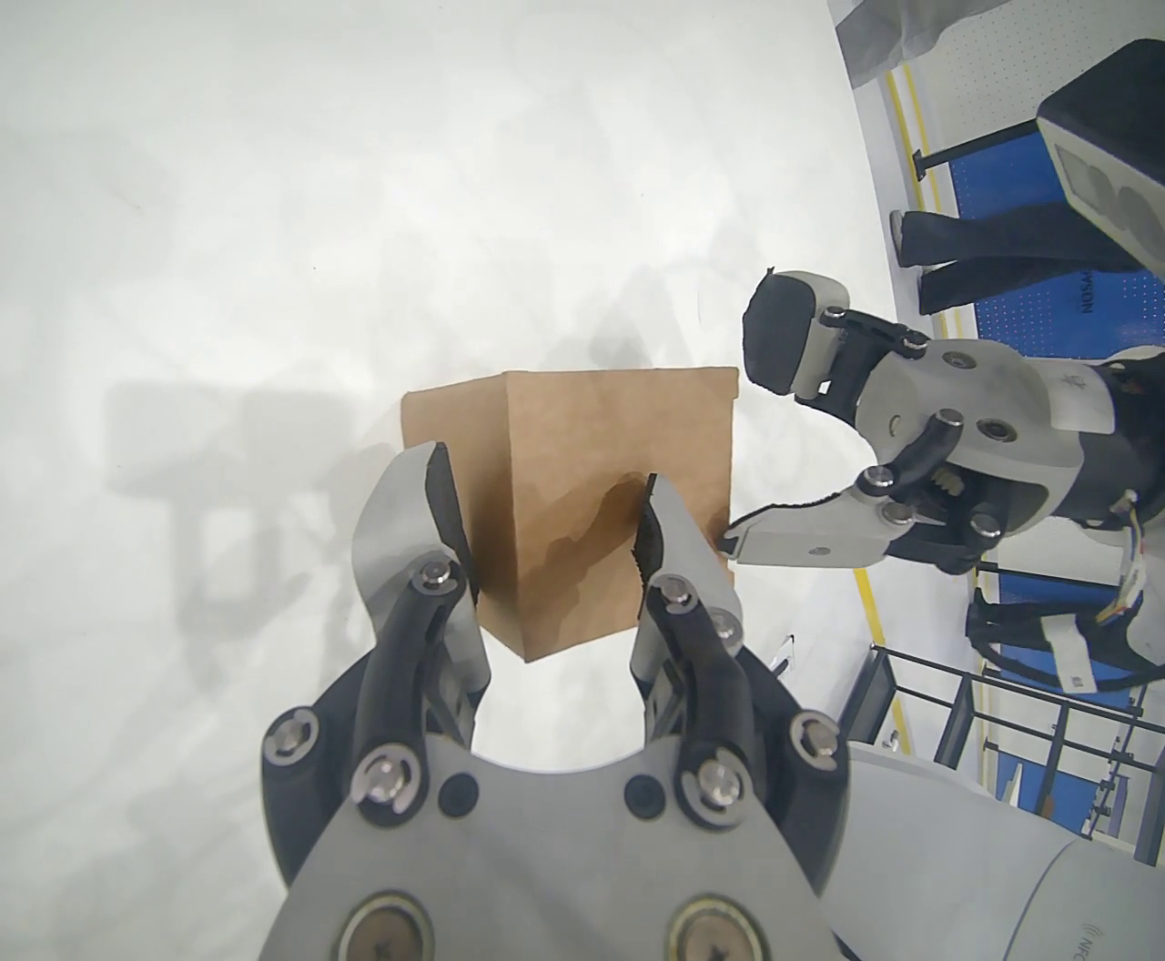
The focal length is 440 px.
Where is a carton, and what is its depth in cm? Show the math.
Position in the image: (618, 472)
Endpoints: (568, 372), (575, 646)
Size in pixels = sqrt((575 - 568)^2 + (646 - 372)^2) = 274 px
True size ≈ 7.9 cm
Depth = focal length * true size / size in pixels = 440 * 7.9 / 274 = 12.7 cm
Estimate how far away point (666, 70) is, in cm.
23.7
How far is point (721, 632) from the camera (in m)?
0.086
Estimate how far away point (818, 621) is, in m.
1.705
